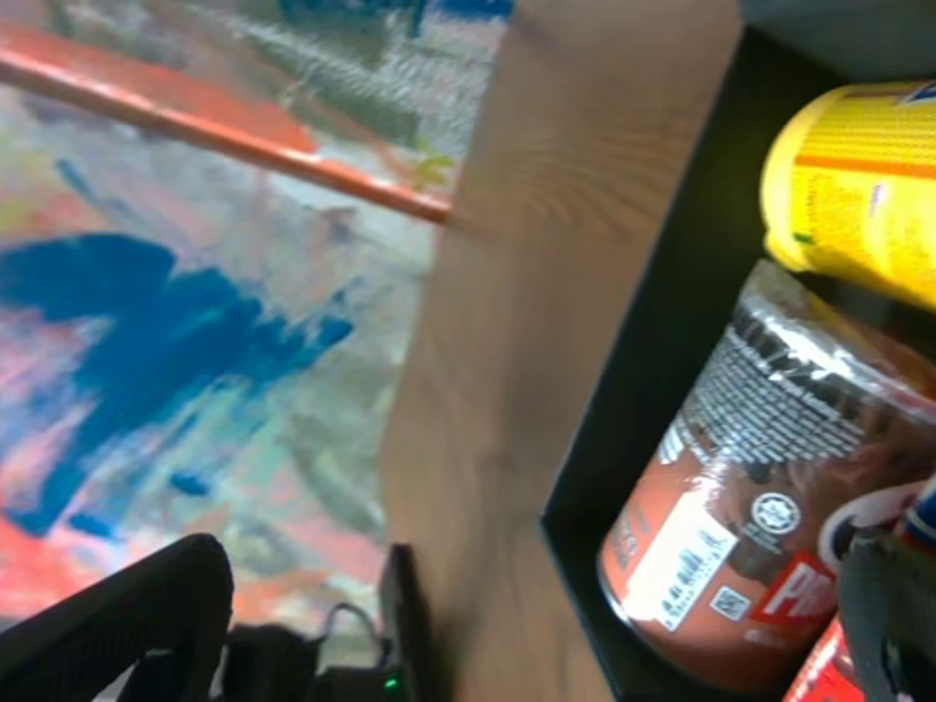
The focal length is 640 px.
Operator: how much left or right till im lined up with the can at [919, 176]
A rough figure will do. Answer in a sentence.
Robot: The left-right offset of the can at [919, 176] with respect to the end effector is 0.08 meters right.
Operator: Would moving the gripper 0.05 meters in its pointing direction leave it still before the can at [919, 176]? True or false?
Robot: True
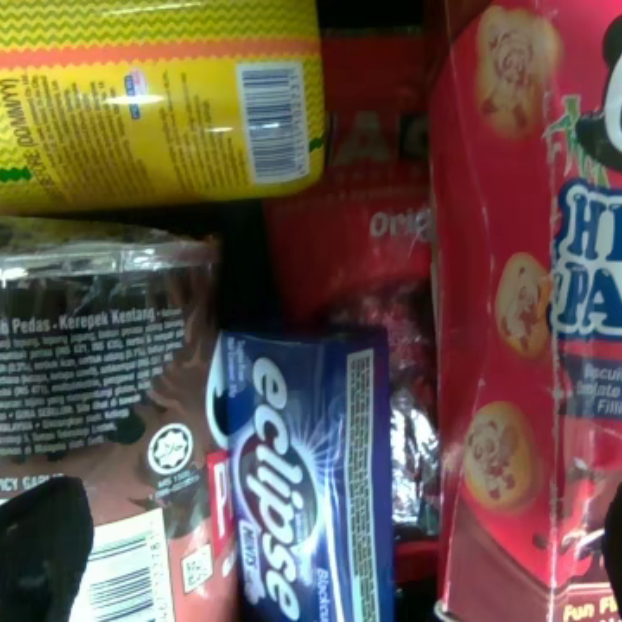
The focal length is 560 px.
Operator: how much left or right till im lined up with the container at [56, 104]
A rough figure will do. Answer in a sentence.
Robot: The left-right offset of the container at [56, 104] with respect to the end effector is 0.06 meters left.
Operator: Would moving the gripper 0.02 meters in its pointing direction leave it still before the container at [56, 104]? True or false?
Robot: True
